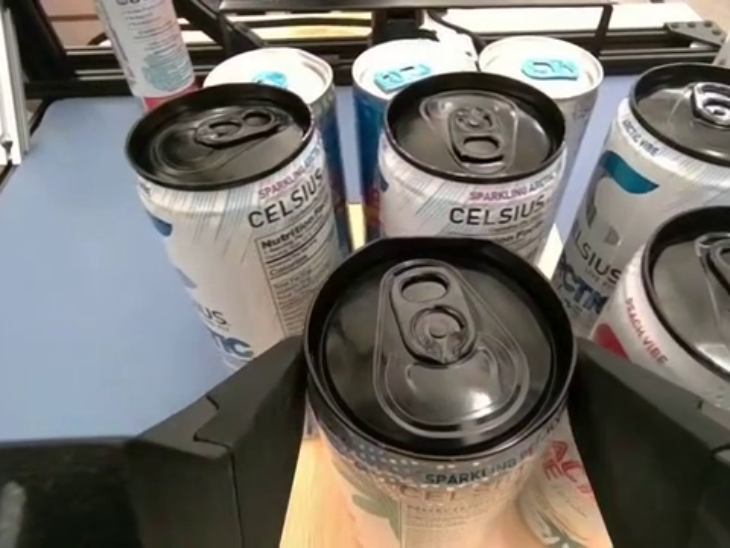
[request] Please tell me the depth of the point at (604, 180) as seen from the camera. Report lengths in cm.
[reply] The scene depth at the point at (604, 180) is 16.1 cm.
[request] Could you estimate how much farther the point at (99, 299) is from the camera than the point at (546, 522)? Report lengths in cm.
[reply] The point at (99, 299) is more remote from the camera than the point at (546, 522) by 18.1 cm.
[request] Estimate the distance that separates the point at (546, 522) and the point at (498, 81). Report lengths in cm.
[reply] The point at (546, 522) and the point at (498, 81) are 16.5 cm apart.
